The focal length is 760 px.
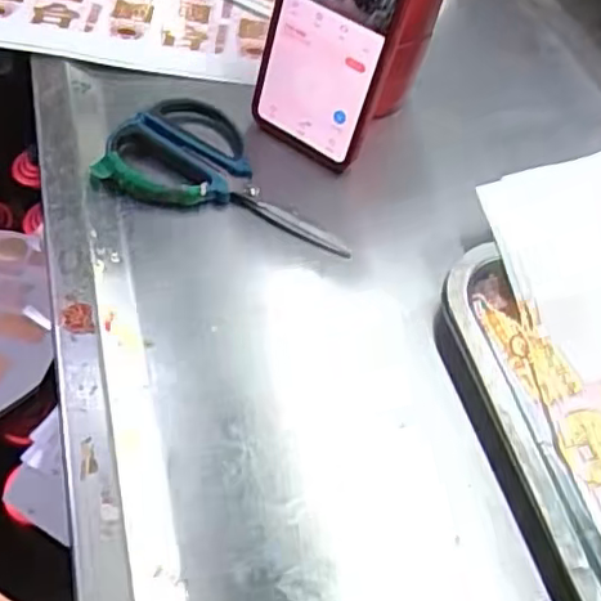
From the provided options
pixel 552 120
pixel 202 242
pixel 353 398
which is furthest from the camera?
pixel 552 120

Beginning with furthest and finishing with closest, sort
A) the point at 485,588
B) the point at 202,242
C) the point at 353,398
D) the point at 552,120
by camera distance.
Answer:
1. the point at 552,120
2. the point at 202,242
3. the point at 353,398
4. the point at 485,588

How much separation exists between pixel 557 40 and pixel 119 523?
545mm

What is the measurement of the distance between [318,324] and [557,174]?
186mm

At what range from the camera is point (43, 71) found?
0.52 meters

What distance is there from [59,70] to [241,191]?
0.562ft

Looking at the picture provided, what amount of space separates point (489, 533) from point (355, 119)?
0.25m

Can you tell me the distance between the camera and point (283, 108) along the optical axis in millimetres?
497

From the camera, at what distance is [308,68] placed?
1.549ft

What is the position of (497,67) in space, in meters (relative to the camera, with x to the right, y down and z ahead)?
(0.159, -0.189, 0.614)

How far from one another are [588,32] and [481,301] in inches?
14.42

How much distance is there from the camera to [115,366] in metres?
0.39

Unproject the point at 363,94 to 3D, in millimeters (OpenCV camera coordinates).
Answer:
(39, -126, 462)

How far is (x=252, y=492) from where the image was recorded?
36.1cm

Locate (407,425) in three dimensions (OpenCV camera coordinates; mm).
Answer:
(54, 63, 395)

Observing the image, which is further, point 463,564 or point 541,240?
point 541,240

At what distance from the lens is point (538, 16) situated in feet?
2.20

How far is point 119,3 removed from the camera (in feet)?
1.88

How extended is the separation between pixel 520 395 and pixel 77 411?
22.4 centimetres

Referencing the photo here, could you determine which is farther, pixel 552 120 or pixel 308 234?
pixel 552 120

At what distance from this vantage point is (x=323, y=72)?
0.47 metres

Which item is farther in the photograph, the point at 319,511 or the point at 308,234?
the point at 308,234

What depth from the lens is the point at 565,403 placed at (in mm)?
406
